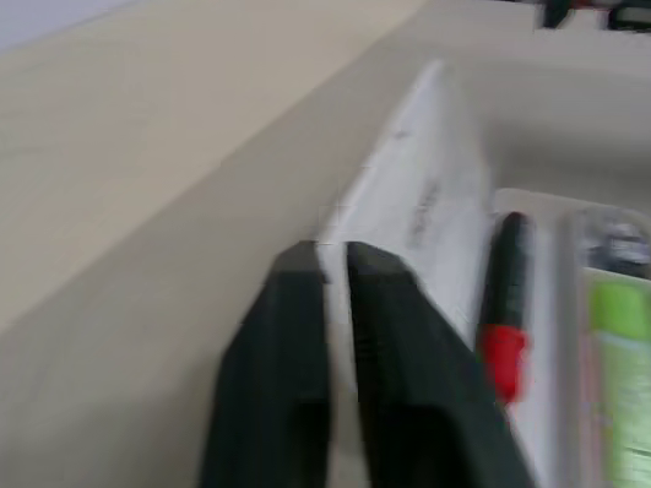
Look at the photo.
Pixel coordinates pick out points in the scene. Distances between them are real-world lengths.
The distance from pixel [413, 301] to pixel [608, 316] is 19.6 cm.
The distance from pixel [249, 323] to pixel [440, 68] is 18.1 cm.
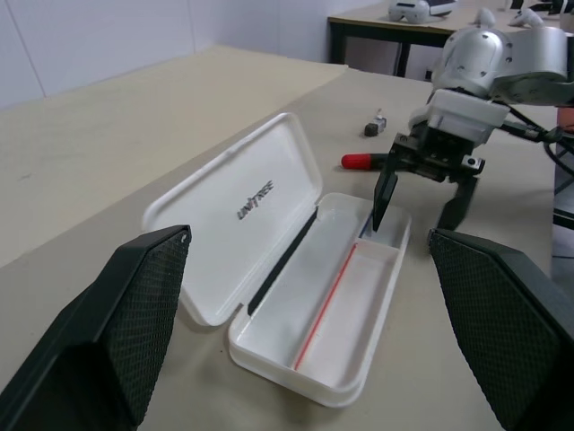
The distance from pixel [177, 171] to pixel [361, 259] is 25.9 cm.
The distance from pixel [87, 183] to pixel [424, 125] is 38.0 cm.
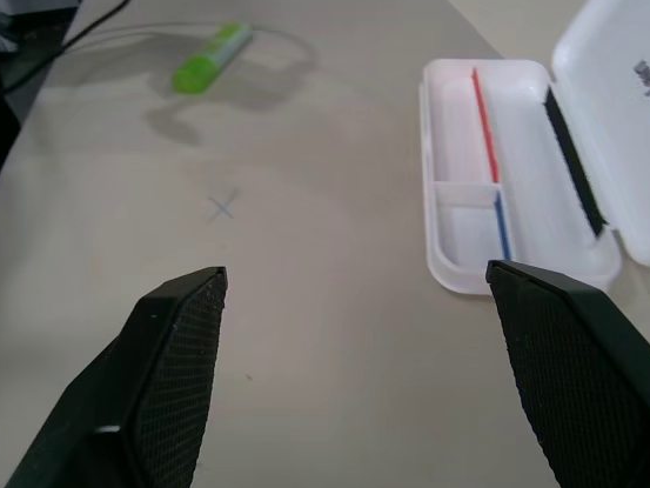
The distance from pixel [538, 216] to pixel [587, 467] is 21.4 cm.
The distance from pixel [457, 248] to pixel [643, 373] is 18.9 cm.
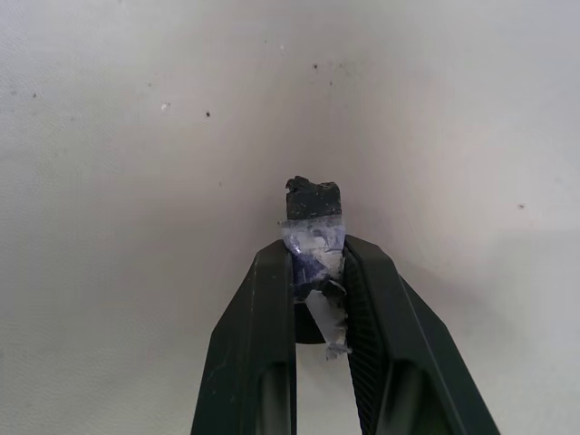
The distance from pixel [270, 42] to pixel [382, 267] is 9.2 cm.
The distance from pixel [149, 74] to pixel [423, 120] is 9.4 cm.
